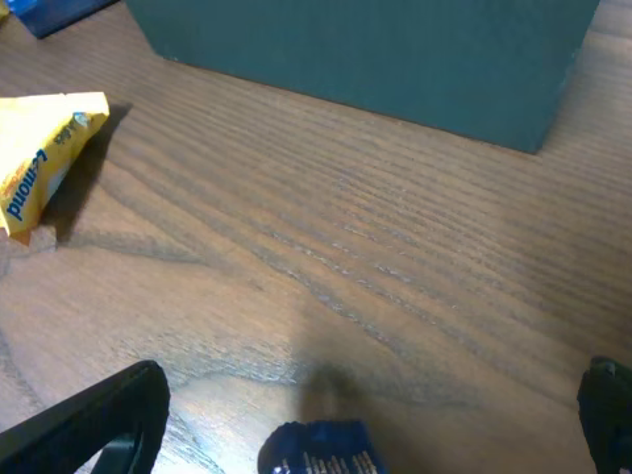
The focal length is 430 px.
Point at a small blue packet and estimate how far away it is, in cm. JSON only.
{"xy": [323, 447], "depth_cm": 11.8}
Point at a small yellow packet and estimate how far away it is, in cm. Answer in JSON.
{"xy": [21, 136], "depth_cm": 17.5}
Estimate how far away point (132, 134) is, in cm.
20.5
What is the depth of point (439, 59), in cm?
15.4
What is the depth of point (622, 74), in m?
0.206
